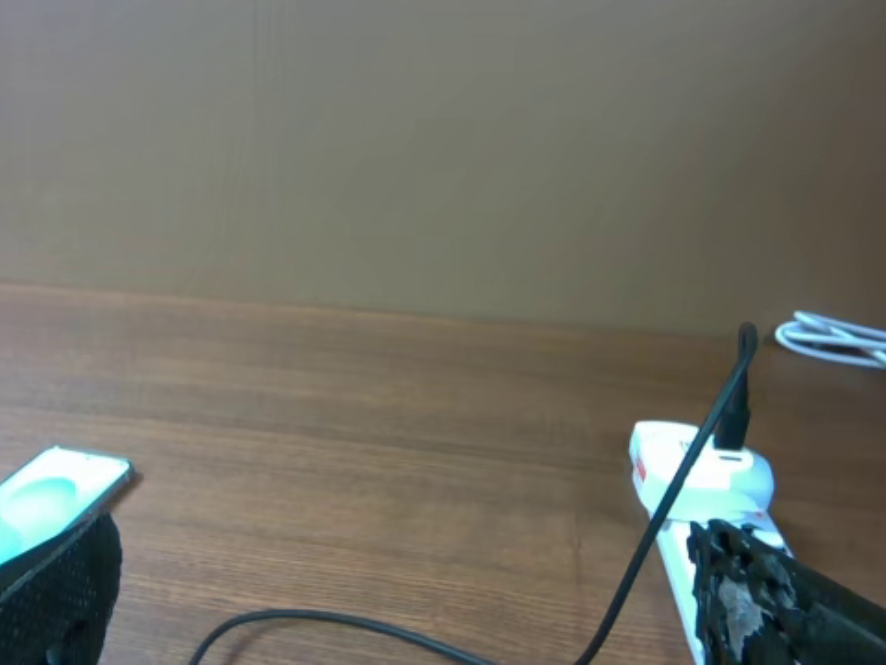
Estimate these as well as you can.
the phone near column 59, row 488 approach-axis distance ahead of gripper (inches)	8.5
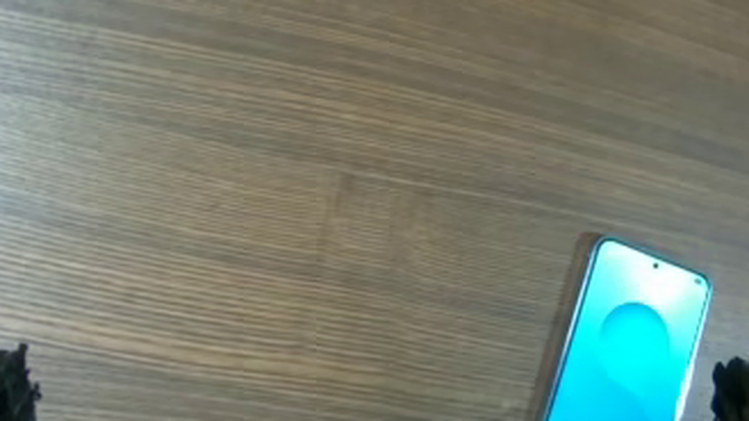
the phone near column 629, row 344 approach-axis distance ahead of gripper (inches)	8.4
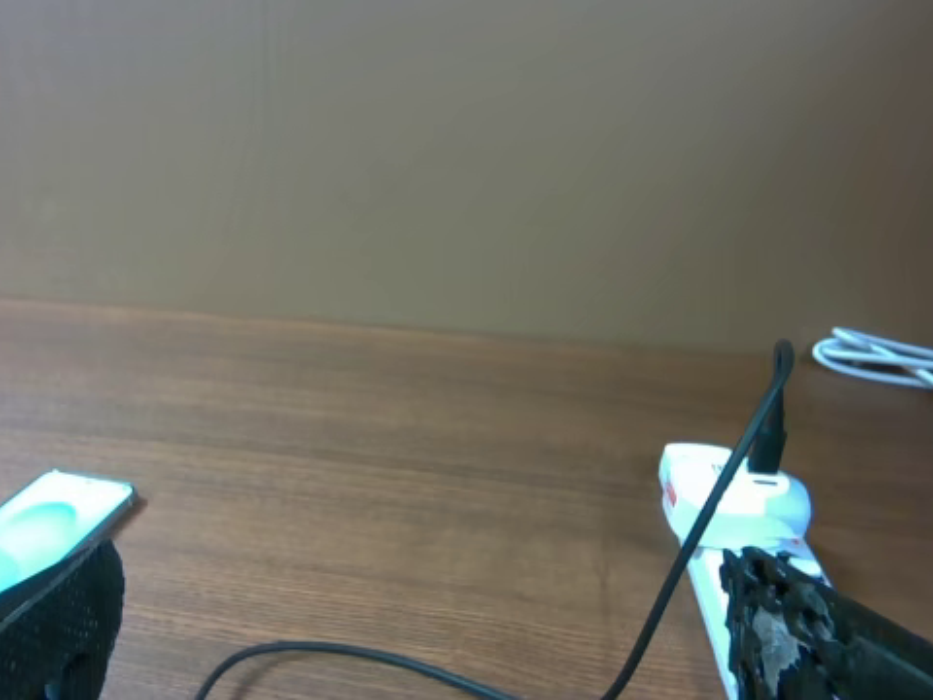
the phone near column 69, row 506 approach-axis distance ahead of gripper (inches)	8.8
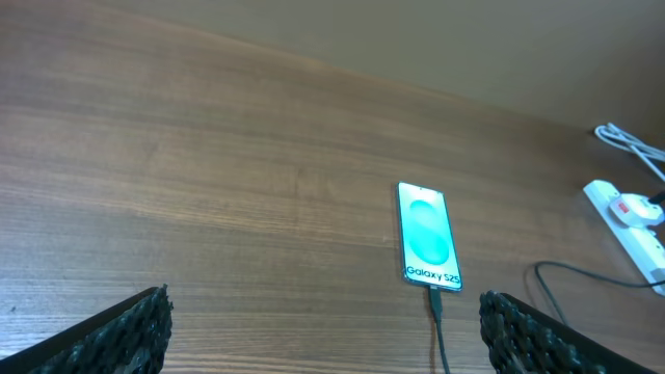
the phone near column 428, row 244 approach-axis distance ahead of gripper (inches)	10.1
